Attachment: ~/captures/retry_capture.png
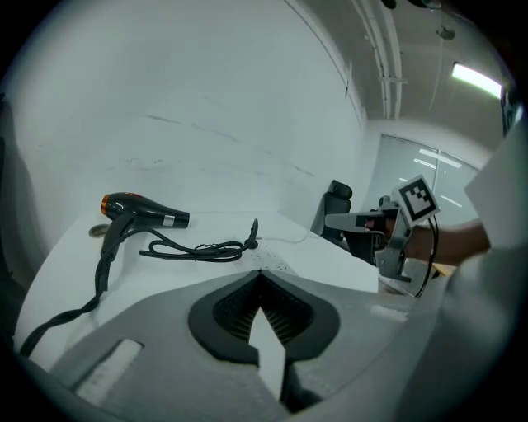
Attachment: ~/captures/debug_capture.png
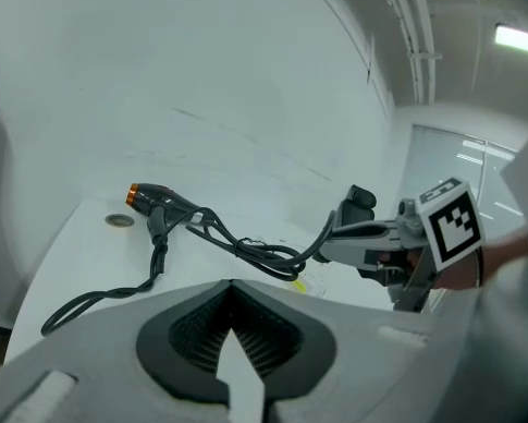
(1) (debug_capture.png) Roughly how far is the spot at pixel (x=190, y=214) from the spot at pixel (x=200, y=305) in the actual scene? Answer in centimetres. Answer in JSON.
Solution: {"answer_cm": 36.9}
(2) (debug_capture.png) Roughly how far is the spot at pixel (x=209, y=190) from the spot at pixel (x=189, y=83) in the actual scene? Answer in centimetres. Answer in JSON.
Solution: {"answer_cm": 35.4}
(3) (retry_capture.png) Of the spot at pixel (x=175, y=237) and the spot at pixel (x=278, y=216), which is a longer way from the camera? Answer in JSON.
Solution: {"answer": "spot at pixel (x=278, y=216)"}
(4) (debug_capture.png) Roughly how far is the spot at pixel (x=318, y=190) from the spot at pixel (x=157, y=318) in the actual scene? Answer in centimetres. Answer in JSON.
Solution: {"answer_cm": 106.9}
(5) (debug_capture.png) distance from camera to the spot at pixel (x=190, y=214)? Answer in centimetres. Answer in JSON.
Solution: {"answer_cm": 40.3}
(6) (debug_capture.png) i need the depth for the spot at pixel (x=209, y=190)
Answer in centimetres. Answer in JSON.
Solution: {"answer_cm": 54.8}
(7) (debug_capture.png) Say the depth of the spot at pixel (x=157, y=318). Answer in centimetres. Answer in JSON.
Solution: {"answer_cm": 5.5}
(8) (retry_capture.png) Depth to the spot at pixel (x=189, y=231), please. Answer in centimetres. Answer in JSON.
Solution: {"answer_cm": 33.0}
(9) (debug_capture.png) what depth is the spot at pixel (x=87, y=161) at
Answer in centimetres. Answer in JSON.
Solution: {"answer_cm": 26.7}
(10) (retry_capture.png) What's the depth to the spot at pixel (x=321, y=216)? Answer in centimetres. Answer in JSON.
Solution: {"answer_cm": 128.9}
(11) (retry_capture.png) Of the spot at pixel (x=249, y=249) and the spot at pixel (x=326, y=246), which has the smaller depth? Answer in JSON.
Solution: {"answer": "spot at pixel (x=249, y=249)"}
